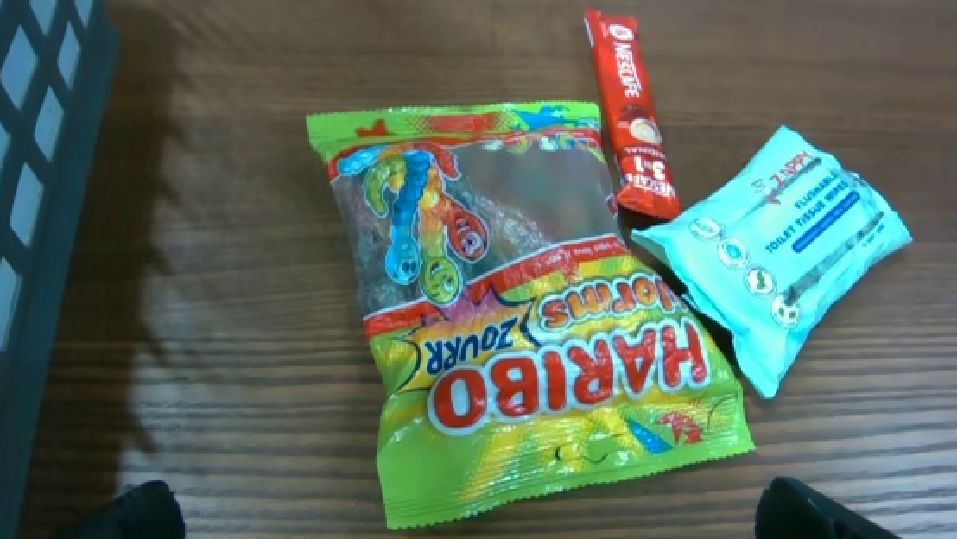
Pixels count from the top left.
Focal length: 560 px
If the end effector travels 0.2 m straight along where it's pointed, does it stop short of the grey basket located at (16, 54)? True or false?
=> False
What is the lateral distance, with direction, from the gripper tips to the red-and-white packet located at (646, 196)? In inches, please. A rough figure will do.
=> Right: 3 in
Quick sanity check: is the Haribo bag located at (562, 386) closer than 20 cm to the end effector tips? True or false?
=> True
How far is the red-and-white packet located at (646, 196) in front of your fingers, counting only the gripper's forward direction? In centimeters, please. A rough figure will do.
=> 19 cm
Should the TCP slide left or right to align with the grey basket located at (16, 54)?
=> Left
